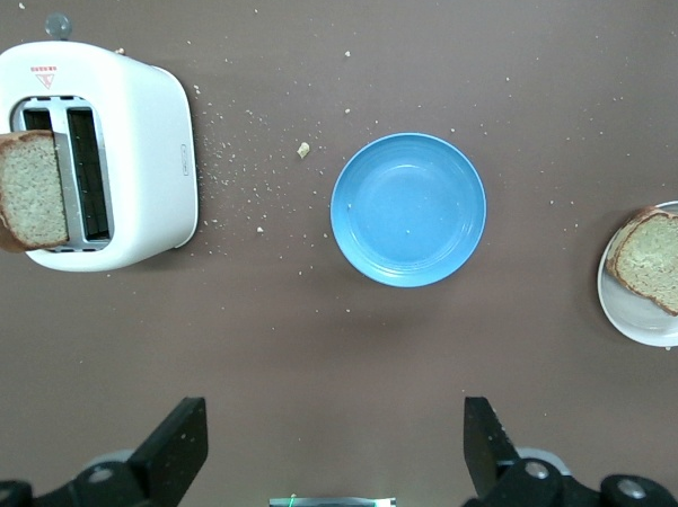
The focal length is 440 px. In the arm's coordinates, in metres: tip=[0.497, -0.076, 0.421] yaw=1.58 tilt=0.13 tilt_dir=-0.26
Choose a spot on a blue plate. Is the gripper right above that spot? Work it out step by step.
Blue plate: at (410, 199)
Spot straight below the gripper: (367, 219)
Offset right in the image ~ 0.056 m
Offset up in the image ~ 0.025 m
Image right, in the arm's axes = (cos(yaw), sin(yaw)) = (cos(1.58), sin(1.58)) = (-0.009, 1.000)
Image up, in the arm's axes = (-sin(yaw), cos(yaw)) = (-1.000, -0.009)
Move = offset right * image right + offset up * image up = 0.056 * (-0.009, 1.000) + 0.025 * (-1.000, -0.009) = (-0.026, 0.056) m
Goal = tip + move = (0.497, -0.076) + (-0.026, 0.056) = (0.471, -0.020) m
Length of the move = sqrt((-0.026)**2 + 0.056**2) = 0.062 m
Lined up (within 0.02 m)? 0.062 >= 0.02, so no
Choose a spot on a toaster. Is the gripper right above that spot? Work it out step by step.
Toaster: at (116, 112)
Spot straight below the gripper: (367, 219)
Offset right in the image ~ -0.231 m
Offset up in the image ~ 0.133 m
Image right, in the arm's axes = (cos(yaw), sin(yaw)) = (cos(1.58), sin(1.58)) = (-0.009, 1.000)
Image up, in the arm's axes = (-sin(yaw), cos(yaw)) = (-1.000, -0.009)
Move = offset right * image right + offset up * image up = -0.231 * (-0.009, 1.000) + 0.133 * (-1.000, -0.009) = (-0.131, -0.232) m
Goal = tip + move = (0.497, -0.076) + (-0.131, -0.232) = (0.366, -0.308) m
Length of the move = sqrt((-0.131)**2 + (-0.232)**2) = 0.266 m
Lined up (within 0.02 m)? 0.266 >= 0.02, so no
